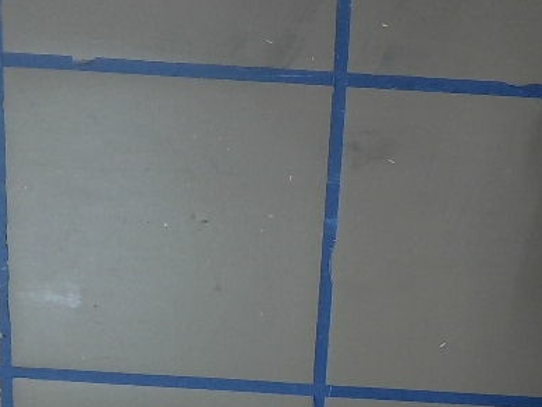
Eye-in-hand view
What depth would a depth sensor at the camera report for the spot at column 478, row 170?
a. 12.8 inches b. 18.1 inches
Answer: b
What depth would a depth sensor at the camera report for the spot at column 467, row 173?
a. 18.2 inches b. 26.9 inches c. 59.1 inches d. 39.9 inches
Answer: a
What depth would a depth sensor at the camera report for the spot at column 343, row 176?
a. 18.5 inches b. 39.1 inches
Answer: a
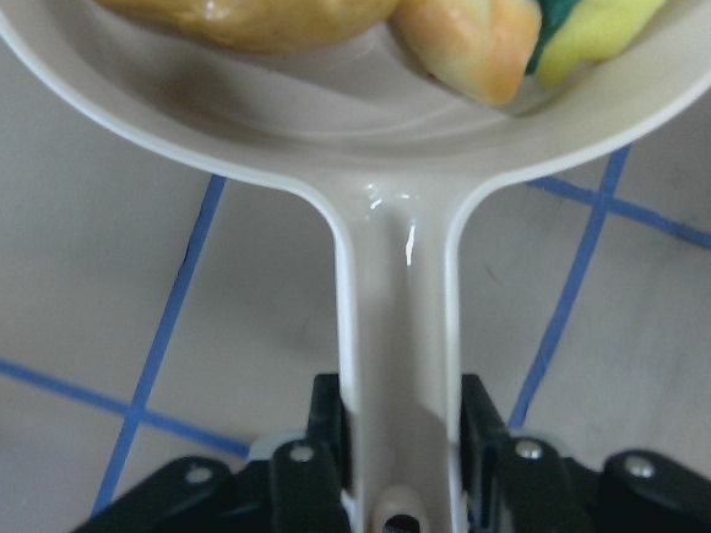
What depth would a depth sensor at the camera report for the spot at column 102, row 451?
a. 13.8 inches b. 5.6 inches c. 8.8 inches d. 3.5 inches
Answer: a
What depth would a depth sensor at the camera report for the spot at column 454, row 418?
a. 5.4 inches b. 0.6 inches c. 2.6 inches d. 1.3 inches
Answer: a
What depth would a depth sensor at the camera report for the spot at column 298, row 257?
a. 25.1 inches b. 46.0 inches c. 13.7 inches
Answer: c
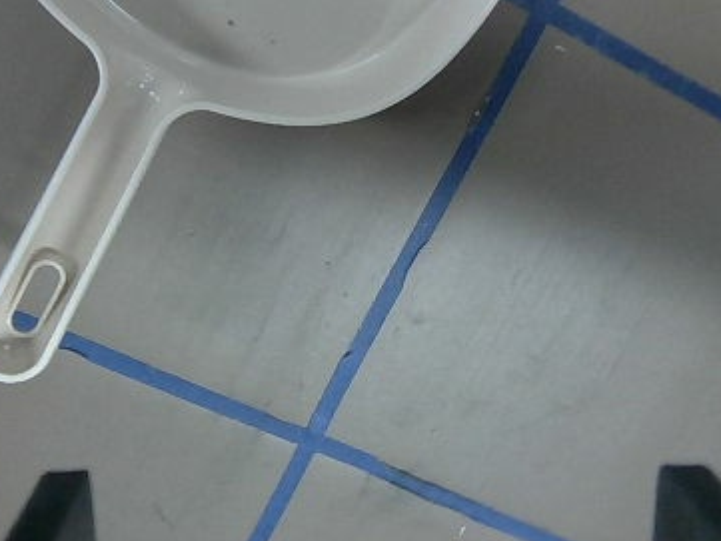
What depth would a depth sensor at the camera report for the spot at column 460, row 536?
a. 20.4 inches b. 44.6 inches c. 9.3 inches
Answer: a
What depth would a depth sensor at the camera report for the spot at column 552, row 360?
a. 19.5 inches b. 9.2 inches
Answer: a
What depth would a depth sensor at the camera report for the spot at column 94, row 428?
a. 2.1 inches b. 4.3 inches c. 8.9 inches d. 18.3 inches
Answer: d
